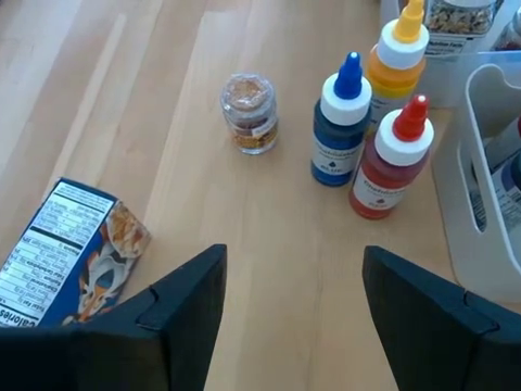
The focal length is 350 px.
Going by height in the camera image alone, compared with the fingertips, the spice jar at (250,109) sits higher.
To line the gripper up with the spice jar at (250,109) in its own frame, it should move 2 cm left and 3 cm up.
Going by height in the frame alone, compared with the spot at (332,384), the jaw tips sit higher.
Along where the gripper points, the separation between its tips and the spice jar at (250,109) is 15 cm.
